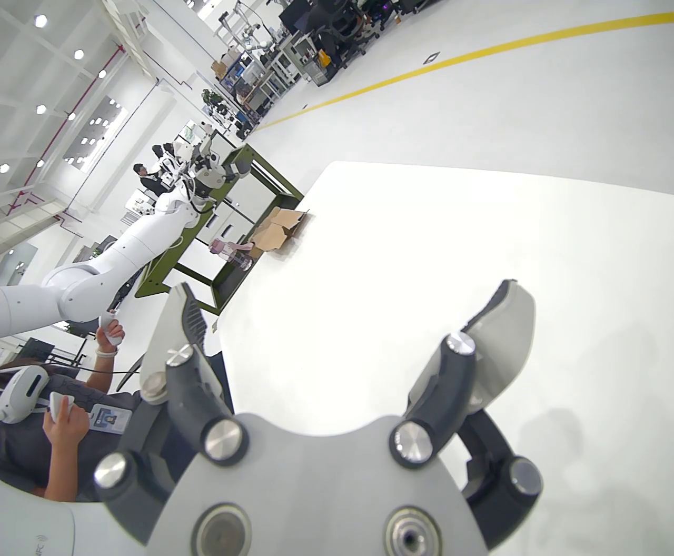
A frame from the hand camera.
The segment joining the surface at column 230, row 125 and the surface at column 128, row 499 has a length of 6247 mm.
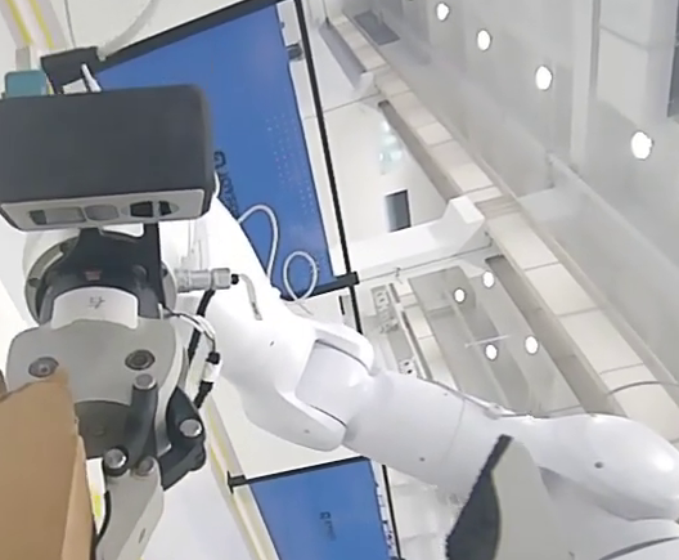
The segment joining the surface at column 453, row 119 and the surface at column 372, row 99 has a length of 842 mm.
